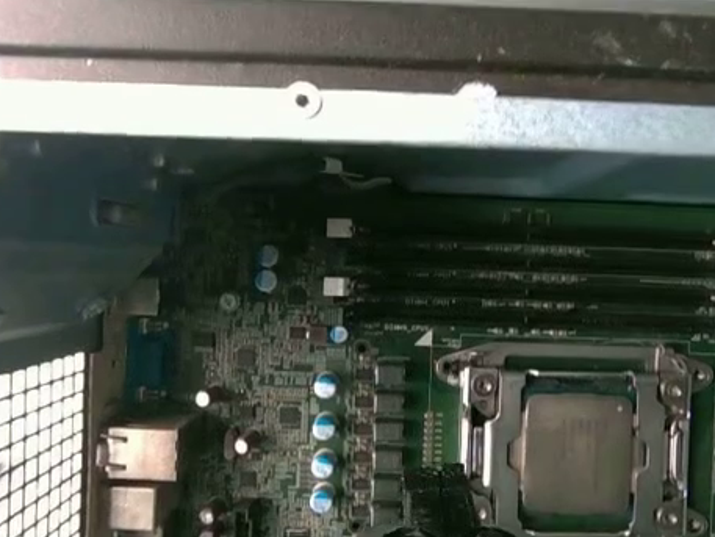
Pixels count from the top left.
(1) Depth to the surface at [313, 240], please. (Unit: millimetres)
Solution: Around 230 mm.
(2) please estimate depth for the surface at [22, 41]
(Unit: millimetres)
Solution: Around 83 mm.
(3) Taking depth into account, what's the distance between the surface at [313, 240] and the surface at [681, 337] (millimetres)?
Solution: Around 141 mm.
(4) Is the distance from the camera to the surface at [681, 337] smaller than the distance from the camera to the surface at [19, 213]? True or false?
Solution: False.
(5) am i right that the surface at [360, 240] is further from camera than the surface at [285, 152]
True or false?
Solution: True.
